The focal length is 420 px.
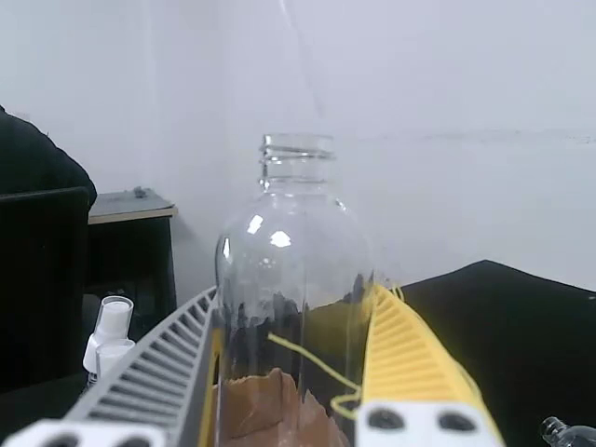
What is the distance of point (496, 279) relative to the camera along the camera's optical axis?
0.64 m

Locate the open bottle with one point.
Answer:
(297,241)

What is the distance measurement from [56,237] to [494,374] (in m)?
0.57

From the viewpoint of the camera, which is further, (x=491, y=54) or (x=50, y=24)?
(x=50, y=24)

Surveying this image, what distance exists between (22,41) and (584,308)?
1.85 m

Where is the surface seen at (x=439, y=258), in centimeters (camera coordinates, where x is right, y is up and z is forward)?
(28.2, -7.6, 78.9)

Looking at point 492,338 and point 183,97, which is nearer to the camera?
point 492,338

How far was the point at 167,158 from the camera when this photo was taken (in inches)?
68.68

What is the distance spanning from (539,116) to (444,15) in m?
0.24

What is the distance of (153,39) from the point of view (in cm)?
168.1

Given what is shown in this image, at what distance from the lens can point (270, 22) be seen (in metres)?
1.11

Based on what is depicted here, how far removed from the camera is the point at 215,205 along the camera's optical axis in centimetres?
149.8

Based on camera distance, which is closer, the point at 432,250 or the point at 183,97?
the point at 432,250

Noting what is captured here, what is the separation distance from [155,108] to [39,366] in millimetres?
1339

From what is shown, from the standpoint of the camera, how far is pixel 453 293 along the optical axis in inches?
25.59

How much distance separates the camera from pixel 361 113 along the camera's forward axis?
89.8 cm

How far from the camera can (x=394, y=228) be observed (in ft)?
2.85

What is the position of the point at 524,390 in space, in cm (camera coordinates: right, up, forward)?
(25.2, -18.4, 45.1)
